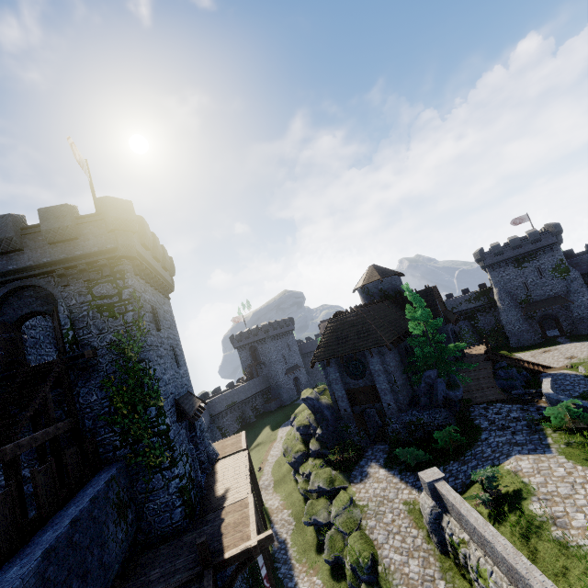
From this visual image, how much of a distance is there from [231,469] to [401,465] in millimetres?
11286

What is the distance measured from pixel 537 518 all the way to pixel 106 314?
66.9 feet

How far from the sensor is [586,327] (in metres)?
43.5

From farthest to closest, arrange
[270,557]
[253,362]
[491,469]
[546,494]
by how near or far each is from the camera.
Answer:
[253,362], [270,557], [491,469], [546,494]

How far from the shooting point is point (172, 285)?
25.2m

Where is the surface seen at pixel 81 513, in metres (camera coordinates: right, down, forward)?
(-6.70, 6.91, 9.27)

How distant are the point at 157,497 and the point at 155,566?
107 inches

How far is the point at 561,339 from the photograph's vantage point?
146ft

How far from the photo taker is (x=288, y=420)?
47344mm

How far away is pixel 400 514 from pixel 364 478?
3.85 m

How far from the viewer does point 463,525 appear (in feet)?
39.6

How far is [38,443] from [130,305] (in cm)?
712

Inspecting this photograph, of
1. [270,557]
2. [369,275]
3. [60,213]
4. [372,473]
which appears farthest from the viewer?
[369,275]

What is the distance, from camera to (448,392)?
67.0ft

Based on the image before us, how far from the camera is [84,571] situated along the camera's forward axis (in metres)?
8.66

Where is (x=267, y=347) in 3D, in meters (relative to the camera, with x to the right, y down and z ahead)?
(-5.59, 11.47, 62.72)

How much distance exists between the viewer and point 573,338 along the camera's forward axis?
43219 mm

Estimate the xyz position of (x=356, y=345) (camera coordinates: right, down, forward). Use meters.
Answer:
(5.01, 4.19, 23.73)

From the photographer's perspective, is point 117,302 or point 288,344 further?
point 288,344

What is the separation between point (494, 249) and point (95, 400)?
56.4 m

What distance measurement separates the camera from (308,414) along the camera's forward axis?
88.9ft

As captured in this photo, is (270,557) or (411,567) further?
(270,557)

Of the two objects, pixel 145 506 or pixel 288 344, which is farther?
pixel 288 344
